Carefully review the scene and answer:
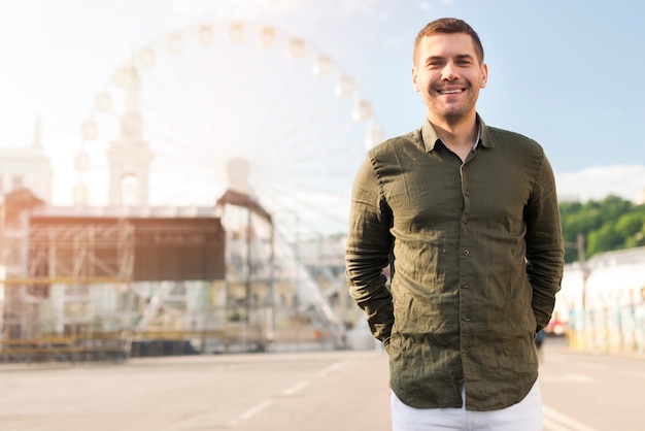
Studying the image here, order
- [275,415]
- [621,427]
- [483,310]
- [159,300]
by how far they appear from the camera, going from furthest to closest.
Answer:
[159,300]
[275,415]
[621,427]
[483,310]

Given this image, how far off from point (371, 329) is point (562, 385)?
12.8m

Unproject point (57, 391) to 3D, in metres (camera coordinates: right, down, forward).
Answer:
(-4.35, 2.88, 16.41)

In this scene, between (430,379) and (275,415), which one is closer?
(430,379)

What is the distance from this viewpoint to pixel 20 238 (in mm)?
40000

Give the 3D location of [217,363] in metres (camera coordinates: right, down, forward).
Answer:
(-3.18, 4.49, 30.45)

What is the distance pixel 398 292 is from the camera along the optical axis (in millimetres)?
2496

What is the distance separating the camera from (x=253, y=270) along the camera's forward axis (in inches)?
2403

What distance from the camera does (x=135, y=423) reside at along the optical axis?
384 inches

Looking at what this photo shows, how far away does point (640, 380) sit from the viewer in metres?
15.6

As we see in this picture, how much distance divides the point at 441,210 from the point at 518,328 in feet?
1.11

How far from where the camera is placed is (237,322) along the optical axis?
168 feet

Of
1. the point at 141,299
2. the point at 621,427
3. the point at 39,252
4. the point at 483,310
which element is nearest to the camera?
the point at 483,310

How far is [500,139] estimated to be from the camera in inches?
100

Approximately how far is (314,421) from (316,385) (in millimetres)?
6560

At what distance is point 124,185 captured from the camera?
68.8 meters

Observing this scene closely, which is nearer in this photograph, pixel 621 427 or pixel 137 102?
pixel 621 427

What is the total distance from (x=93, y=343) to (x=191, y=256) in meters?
8.34

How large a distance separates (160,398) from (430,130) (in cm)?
1175

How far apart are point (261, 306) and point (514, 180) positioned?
47.6m

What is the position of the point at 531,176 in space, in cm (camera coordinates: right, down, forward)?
(52, -10, 252)

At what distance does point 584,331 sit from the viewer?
43406 mm
